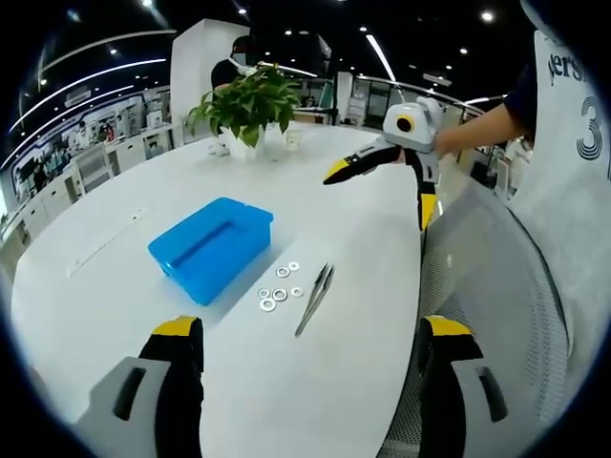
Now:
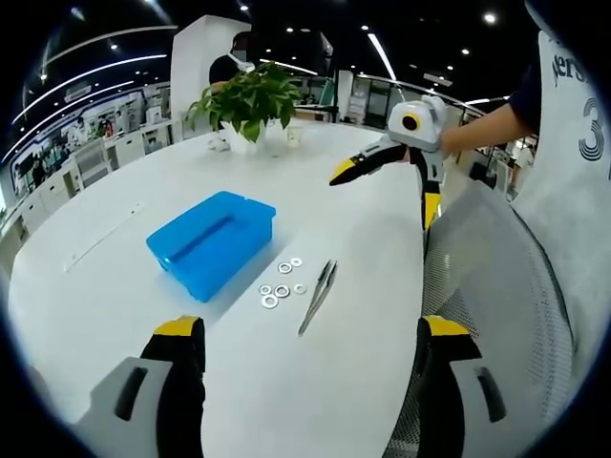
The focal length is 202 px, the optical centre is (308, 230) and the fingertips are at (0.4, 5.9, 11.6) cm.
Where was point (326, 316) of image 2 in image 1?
[323, 318]
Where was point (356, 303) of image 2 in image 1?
[352, 306]
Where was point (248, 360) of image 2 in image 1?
[247, 361]
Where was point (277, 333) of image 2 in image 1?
[275, 335]
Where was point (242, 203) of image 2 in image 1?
[241, 209]
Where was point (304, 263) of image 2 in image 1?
[301, 267]
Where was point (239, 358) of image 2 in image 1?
[238, 359]
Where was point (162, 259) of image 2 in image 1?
[164, 264]
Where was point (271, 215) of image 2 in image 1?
[269, 220]
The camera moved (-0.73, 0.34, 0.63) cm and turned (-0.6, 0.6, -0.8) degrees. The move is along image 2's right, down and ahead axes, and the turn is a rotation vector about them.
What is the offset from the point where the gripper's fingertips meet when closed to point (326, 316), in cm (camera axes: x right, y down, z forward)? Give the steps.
Match in image 1: (323, 318)
Lens distortion: small
Without the rotation = (323, 318) rotated by (0.6, -0.6, 0.8) degrees = (320, 316)
Disparity in x = 320 - 326 = -6 px, too small to triangulate
Estimated depth ~ 21.9 cm
Right of the camera ~ 2.0 cm
Down from the camera ~ 10.1 cm
From the fingertips = (right, down, depth) - fingertips = (2.0, 10.1, 21.9) - (0.4, 5.9, 11.6) = (1.6, 4.2, 10.3) cm
Between the fingers? no
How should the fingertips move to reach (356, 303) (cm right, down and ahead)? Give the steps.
Match in image 1: (352, 306)
Lens distortion: small
Without the rotation = (352, 306) rotated by (0.6, -0.6, 0.8) degrees = (349, 304)
Disparity in x = 349 - 356 = -7 px, too small to triangulate
Estimated depth ~ 23.5 cm
Right of the camera ~ 6.0 cm
Down from the camera ~ 9.2 cm
From the fingertips = (right, down, depth) - fingertips = (6.0, 9.2, 23.5) - (0.4, 5.9, 11.6) = (5.6, 3.3, 11.9) cm
Between the fingers? no
